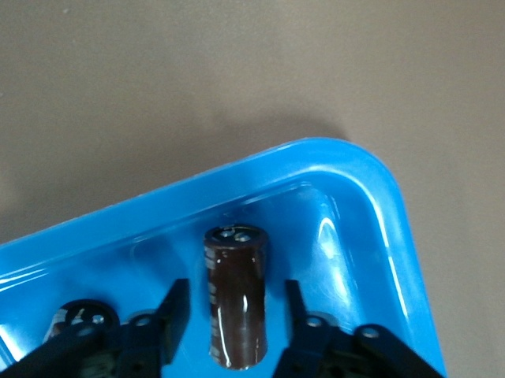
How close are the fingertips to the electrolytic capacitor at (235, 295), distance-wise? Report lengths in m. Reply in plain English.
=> The distance separating the electrolytic capacitor at (235, 295) from the fingertips is 0.041 metres.
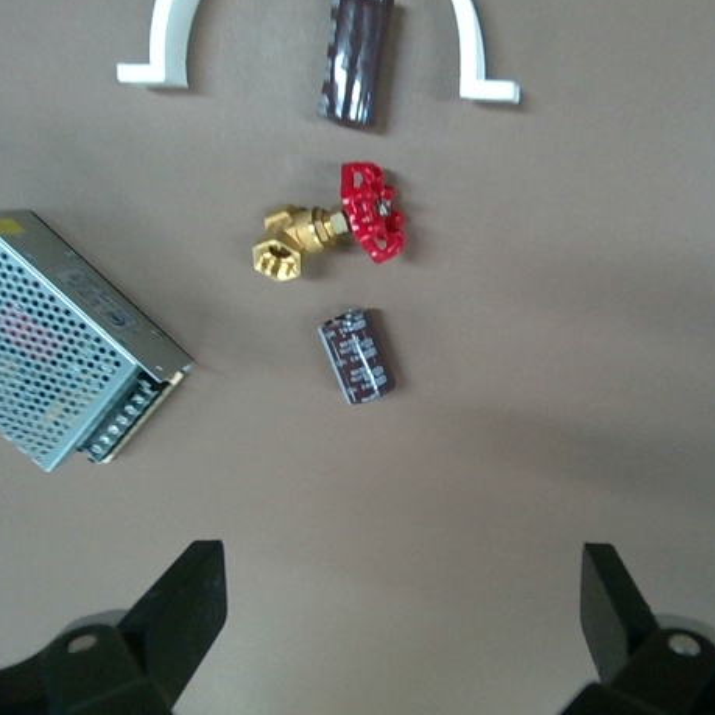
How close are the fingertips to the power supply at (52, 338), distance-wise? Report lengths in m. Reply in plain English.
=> The distance separating the power supply at (52, 338) from the fingertips is 0.274 metres.
